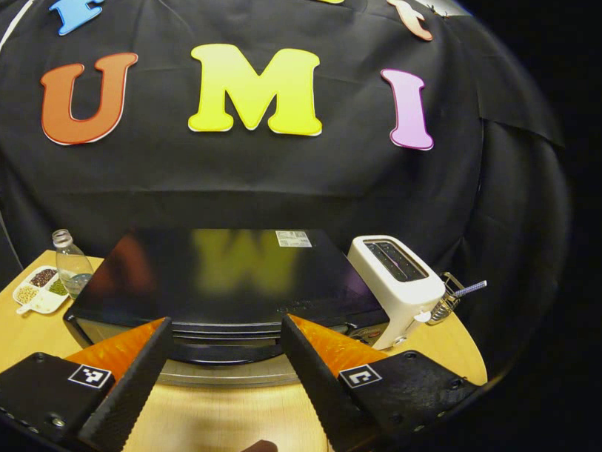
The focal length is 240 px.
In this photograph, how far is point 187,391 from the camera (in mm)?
224

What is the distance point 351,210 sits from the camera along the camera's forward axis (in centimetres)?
64.4

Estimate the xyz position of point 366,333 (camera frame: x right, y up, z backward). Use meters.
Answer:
(0.071, -0.115, -0.204)

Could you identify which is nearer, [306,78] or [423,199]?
[306,78]

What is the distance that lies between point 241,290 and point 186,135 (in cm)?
43.9

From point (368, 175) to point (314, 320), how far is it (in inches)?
20.39

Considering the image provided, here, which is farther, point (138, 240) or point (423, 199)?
point (423, 199)

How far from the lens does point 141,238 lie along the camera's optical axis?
0.885ft

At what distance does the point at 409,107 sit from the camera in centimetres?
56.5

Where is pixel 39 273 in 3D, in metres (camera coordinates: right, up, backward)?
(-0.578, -0.141, -0.276)

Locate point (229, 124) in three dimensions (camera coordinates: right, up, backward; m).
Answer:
(-0.150, 0.268, -0.482)

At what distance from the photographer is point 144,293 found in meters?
0.18

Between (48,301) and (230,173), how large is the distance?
53.3 cm

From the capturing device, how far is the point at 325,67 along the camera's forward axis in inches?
19.52

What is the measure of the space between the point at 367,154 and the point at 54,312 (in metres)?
0.84

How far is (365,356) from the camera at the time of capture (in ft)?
0.31

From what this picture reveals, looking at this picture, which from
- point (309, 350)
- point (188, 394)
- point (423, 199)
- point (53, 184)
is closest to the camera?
point (309, 350)

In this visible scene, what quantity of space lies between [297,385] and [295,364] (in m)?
0.23

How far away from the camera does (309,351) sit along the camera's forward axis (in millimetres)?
101

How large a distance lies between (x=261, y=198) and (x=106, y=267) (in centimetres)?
41.0

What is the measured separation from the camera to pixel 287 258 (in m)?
0.29

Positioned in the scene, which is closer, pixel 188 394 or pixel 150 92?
pixel 188 394

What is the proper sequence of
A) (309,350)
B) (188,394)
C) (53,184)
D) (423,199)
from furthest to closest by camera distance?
(423,199)
(53,184)
(188,394)
(309,350)
